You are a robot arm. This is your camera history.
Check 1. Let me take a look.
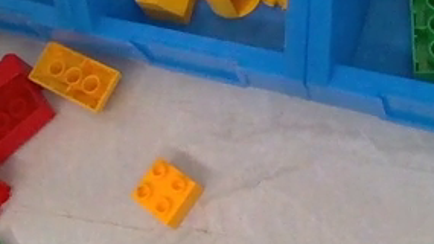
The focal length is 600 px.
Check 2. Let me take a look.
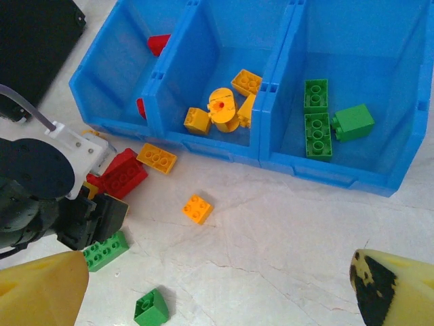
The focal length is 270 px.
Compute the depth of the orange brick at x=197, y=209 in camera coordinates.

14.5 inches.

